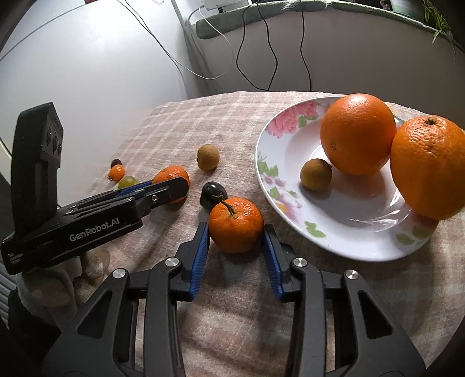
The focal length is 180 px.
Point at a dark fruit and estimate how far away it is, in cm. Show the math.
Position in the image: (214, 192)
Endpoints: (199, 202), (222, 186)
Size in the image = sqrt((222 - 199)^2 + (202 - 186)^2) = 28 px
Actual size ≈ 2.5 cm
Distance from the camera = focal length * actual size / size in the image = 180 * 2.5 / 28 = 16.1 cm
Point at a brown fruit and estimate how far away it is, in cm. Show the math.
Position in the image: (207, 153)
Endpoints: (208, 144), (208, 170)
Size in the image = 170 - 144 = 26 px
Actual size ≈ 2.8 cm
Distance from the camera = focal length * actual size / size in the image = 180 * 2.8 / 26 = 19.4 cm
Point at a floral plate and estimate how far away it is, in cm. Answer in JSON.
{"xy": [362, 219], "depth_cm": 10.6}
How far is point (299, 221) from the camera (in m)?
0.099
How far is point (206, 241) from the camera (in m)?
0.106
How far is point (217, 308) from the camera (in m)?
0.101
